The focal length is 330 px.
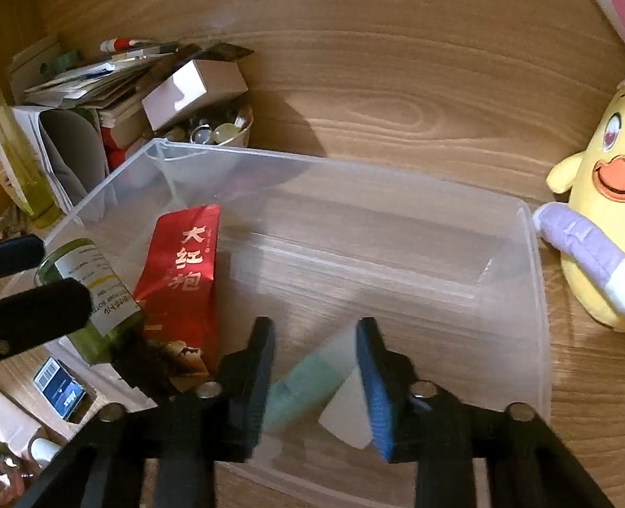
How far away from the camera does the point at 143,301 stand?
0.18 meters

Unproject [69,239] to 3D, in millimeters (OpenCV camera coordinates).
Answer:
(-150, -8, 161)

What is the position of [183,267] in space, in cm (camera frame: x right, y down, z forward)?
(-8.5, 0.9, 20.4)

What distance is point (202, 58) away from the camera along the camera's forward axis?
23.3 cm

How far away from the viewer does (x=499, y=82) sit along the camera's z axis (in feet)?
0.69

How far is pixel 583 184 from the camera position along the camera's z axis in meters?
0.16

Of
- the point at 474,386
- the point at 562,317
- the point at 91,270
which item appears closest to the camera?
the point at 91,270

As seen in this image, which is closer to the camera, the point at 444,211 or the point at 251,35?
the point at 444,211

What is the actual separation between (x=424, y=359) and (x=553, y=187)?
19.7 centimetres

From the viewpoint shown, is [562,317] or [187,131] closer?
[562,317]

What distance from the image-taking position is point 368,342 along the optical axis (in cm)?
10.0

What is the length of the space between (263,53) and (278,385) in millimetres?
275

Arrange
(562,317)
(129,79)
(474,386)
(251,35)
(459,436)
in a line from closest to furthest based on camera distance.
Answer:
1. (459,436)
2. (474,386)
3. (562,317)
4. (129,79)
5. (251,35)

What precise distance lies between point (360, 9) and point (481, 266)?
21.7 centimetres

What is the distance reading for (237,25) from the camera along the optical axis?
0.25m

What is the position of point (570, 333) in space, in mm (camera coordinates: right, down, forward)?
(182, 57, 173)

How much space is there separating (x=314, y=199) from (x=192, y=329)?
108 millimetres

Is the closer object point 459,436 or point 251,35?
point 459,436

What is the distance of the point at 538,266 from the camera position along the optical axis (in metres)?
0.12

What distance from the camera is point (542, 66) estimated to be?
0.18m

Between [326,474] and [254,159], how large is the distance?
18.5 centimetres

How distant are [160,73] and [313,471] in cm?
30.1

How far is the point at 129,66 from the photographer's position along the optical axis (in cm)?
20.9
